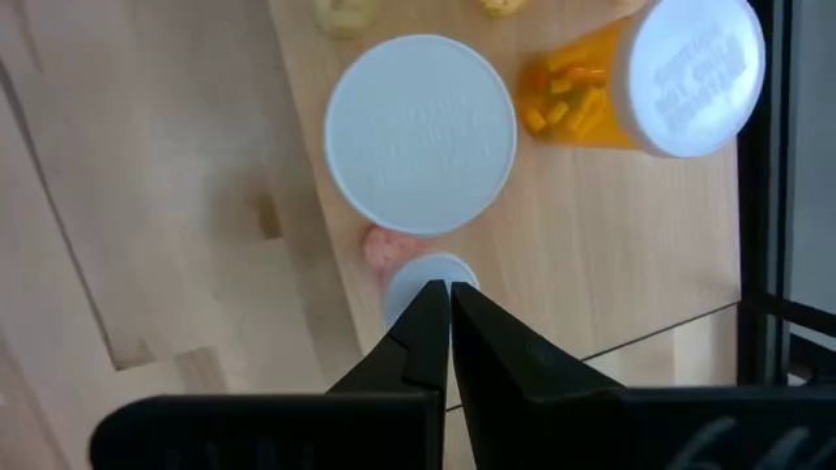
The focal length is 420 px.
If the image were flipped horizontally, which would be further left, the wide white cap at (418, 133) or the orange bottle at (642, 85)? The orange bottle
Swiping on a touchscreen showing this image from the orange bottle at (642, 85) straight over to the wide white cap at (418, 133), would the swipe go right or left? Left
